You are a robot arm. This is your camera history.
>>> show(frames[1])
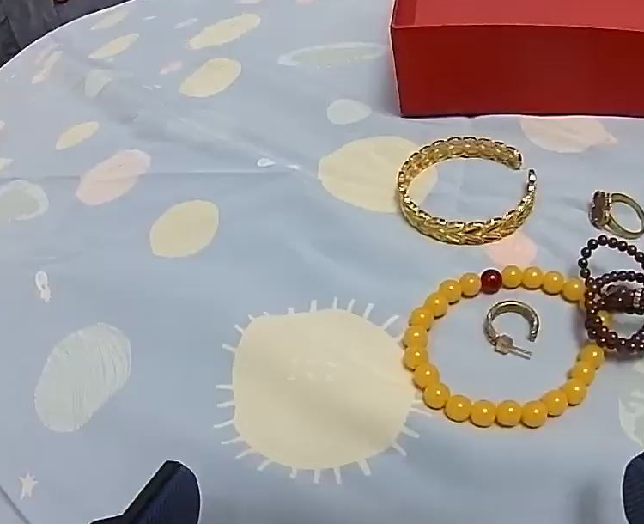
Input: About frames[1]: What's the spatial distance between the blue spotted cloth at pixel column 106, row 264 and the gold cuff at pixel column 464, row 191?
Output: About 15.9 centimetres
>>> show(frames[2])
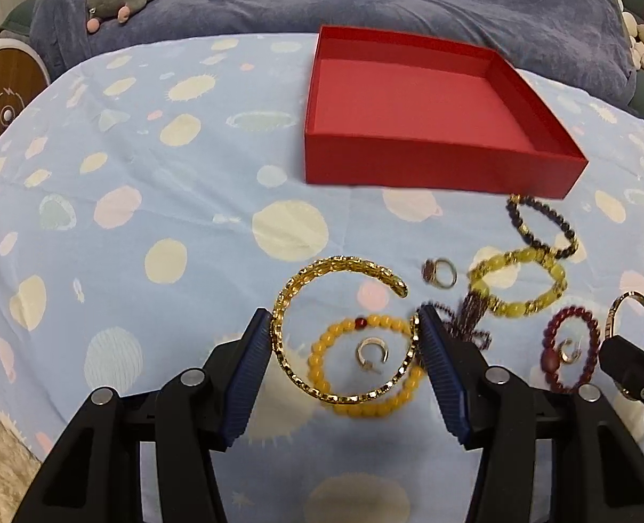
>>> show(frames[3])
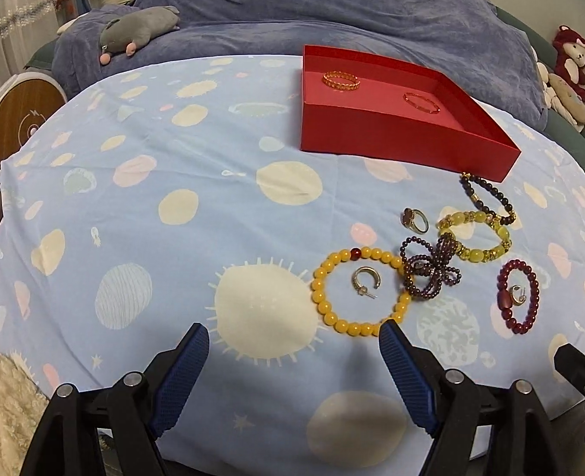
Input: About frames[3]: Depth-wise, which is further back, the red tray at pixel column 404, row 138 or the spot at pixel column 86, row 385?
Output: The red tray at pixel column 404, row 138
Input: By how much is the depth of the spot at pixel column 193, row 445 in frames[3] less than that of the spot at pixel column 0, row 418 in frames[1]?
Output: 8.2 centimetres
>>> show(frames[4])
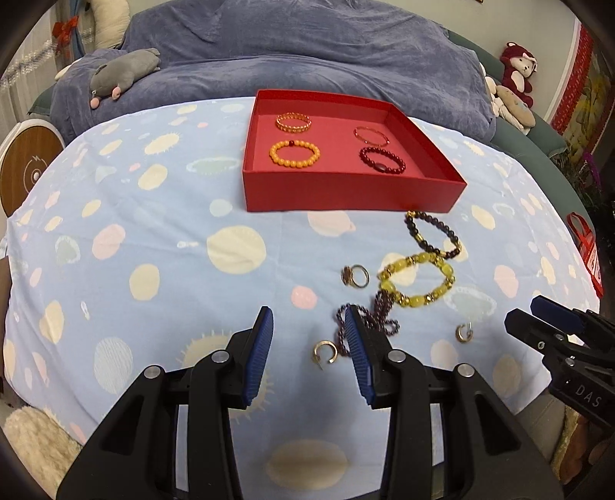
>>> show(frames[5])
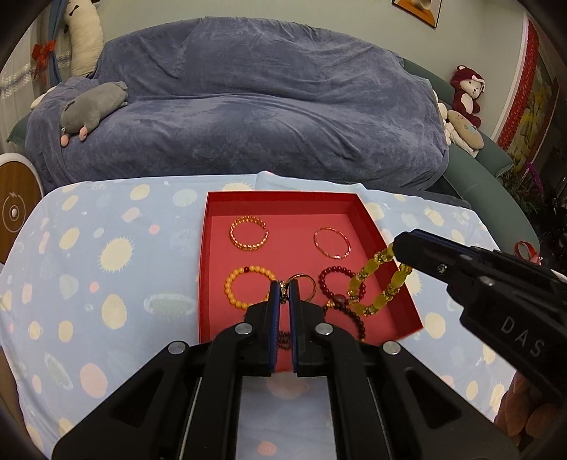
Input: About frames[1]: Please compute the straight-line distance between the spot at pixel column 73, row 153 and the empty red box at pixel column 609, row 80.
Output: About 31.3 centimetres
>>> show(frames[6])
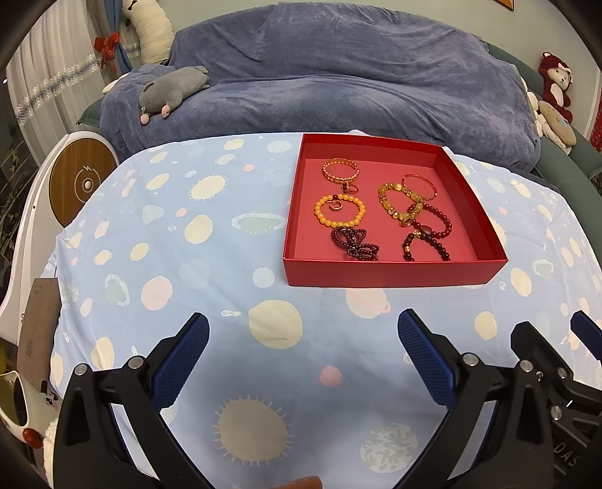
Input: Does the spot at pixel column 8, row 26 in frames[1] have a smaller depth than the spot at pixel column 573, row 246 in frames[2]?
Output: No
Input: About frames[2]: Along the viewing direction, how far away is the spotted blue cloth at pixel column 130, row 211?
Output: About 22.9 centimetres
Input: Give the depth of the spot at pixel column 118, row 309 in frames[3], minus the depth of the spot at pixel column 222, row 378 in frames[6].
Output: -3.8 centimetres
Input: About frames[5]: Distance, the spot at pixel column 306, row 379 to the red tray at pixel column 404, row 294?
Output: About 15.7 centimetres
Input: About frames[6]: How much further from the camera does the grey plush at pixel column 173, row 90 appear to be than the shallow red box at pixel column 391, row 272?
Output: About 57.5 centimetres
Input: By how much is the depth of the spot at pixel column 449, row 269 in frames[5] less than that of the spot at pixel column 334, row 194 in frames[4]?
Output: 13.6 centimetres
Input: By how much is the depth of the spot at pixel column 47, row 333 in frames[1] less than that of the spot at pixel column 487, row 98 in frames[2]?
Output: 12.9 centimetres
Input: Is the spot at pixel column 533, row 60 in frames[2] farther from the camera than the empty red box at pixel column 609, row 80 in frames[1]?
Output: Yes
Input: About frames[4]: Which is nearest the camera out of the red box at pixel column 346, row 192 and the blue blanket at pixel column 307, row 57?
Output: The red box
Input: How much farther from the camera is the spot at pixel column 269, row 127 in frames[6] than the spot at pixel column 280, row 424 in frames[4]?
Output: 67.7 centimetres
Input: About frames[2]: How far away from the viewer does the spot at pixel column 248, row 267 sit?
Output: About 20.6 centimetres
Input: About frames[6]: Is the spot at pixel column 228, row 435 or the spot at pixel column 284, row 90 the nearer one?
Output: The spot at pixel column 228, row 435
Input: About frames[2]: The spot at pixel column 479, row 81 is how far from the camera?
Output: About 36.2 centimetres
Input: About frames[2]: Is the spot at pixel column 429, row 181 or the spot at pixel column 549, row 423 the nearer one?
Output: The spot at pixel column 549, row 423
